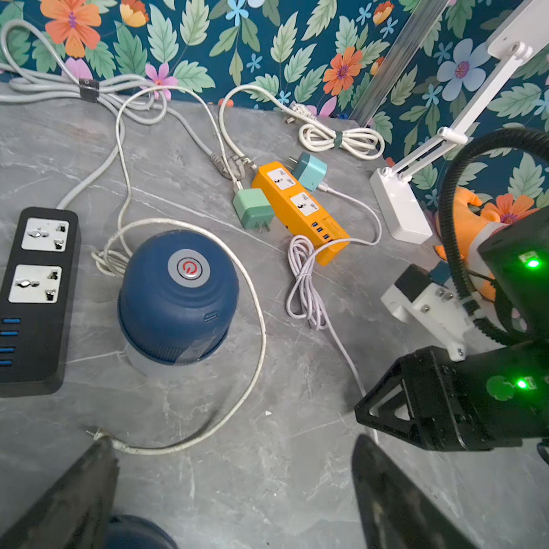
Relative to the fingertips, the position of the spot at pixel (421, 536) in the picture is lower.
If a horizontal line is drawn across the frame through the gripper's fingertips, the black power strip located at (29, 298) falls above it.
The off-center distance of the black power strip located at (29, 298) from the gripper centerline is 7 in left.
